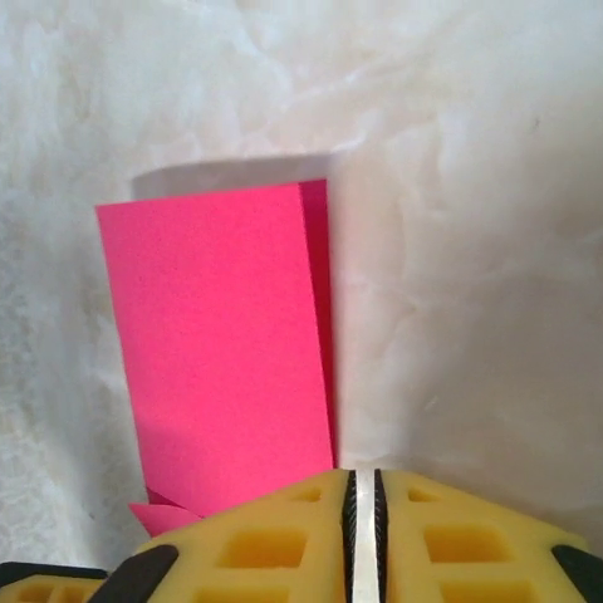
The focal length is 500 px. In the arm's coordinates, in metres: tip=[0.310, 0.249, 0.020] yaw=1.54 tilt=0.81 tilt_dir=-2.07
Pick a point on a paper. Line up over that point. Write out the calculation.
Paper: pixel (219, 275)
Going straight down, the gripper lands at: (398, 476)
Error right in the picture ≈ -0.042 m
Error up in the picture ≈ 0.040 m
Picture right, in the arm's axes = (cos(yaw), sin(yaw)) = (cos(1.54), sin(1.54)) = (0.031, 1.000)
Picture up, in the arm's axes = (-sin(yaw), cos(yaw)) = (-1.000, 0.031)
Move = error right · picture right + error up · picture up = -0.042 · (0.031, 1.000) + 0.040 · (-1.000, 0.031) = (-0.041, -0.041) m
Target = tip + move = (0.310, 0.249) + (-0.041, -0.041) = (0.269, 0.208) m
Length of the move = √((-0.041)² + (-0.041)²) = 0.058 m
Lined up to begin with (within 0.02 m)? 0.058 ≥ 0.02, so no
